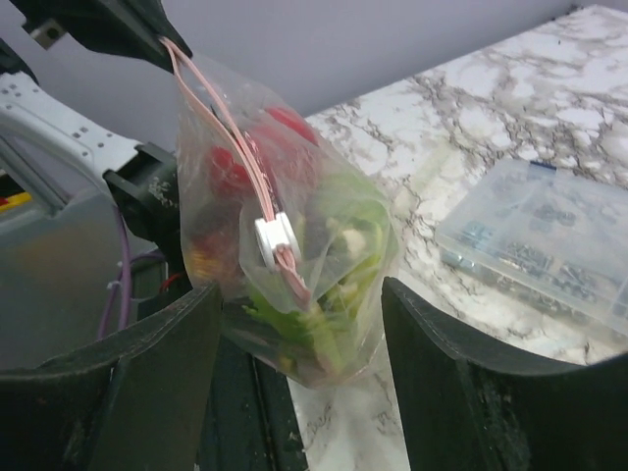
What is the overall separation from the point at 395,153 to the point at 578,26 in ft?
1.415

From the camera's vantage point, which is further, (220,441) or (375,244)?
(220,441)

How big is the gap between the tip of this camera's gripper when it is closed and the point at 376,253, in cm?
5.7

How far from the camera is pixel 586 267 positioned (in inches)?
13.67

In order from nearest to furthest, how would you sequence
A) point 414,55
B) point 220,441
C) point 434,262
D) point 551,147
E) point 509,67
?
point 220,441, point 434,262, point 551,147, point 509,67, point 414,55

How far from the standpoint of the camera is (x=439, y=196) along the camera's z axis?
0.464 metres

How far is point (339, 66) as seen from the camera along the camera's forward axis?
0.692 metres

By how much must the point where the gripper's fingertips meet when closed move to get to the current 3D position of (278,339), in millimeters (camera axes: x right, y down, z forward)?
(-15, 35, 60)

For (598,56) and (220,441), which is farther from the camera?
(598,56)

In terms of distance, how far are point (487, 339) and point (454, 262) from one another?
0.318m

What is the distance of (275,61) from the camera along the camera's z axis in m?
0.657

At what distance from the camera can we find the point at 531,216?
38.6cm

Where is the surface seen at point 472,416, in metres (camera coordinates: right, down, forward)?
(0.026, 0.030, 0.063)

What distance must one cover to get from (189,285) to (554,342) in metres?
0.386

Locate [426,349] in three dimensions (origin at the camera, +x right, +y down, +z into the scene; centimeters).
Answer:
(2.5, 2.6, 8.9)

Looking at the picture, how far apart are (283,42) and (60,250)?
49.0 cm

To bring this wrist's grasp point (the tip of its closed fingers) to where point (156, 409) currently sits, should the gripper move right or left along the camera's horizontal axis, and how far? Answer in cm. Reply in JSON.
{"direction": "left", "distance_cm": 3.1}

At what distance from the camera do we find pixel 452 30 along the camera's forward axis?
70.9 cm

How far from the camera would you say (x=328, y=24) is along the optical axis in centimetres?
64.1

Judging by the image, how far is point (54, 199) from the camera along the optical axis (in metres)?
0.682

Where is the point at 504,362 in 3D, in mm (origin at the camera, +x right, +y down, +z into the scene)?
(34, 23, 70)

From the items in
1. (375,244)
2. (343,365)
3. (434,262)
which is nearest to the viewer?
(375,244)

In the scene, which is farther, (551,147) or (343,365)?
(551,147)

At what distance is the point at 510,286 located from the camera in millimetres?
358

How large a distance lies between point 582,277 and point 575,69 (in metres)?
0.396

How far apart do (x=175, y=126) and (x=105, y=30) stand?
0.513 m

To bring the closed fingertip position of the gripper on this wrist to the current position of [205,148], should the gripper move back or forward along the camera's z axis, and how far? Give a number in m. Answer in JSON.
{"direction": "forward", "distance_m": 0.021}
